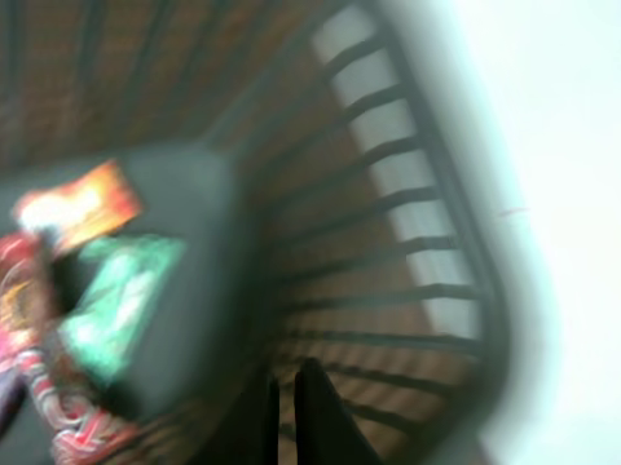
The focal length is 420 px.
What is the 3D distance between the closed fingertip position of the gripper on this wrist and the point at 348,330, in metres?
0.267

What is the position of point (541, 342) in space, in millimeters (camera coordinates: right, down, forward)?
(287, 138, 538)

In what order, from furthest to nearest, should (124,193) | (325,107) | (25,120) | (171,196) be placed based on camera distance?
(171,196) > (124,193) > (325,107) > (25,120)

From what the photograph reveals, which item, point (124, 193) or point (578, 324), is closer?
point (124, 193)

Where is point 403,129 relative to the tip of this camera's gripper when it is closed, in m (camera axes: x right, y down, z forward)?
(0.067, -0.101, 0.184)

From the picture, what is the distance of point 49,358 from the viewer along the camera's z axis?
0.934 feet

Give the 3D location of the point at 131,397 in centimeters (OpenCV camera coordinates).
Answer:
(-15.3, 14.1, 34.8)

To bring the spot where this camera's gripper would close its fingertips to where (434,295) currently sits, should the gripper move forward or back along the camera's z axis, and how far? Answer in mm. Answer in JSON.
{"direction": "forward", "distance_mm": 200}

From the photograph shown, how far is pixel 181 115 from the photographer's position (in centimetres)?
36.8

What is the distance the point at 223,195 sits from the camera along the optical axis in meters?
0.440

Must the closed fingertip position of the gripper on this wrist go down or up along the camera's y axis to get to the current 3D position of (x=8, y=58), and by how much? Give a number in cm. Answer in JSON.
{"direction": "up", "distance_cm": 12.4}

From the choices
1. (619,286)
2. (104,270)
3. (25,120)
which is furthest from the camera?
(619,286)

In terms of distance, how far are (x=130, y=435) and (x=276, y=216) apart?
0.725 ft

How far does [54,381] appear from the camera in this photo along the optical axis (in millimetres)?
277

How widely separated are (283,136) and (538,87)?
342 millimetres

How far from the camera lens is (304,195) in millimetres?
370

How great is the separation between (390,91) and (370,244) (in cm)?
11.4

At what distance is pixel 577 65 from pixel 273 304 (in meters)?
0.452

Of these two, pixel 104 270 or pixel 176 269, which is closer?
pixel 104 270

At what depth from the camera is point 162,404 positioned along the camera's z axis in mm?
359

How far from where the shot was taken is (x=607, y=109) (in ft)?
1.671

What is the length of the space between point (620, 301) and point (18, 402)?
2.000 ft

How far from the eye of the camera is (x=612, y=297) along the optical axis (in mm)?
500

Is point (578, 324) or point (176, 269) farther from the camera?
point (578, 324)

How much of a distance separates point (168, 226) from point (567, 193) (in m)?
0.455

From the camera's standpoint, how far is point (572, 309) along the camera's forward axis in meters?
0.512

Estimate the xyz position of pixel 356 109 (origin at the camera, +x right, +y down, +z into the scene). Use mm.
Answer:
(32, -87, 300)
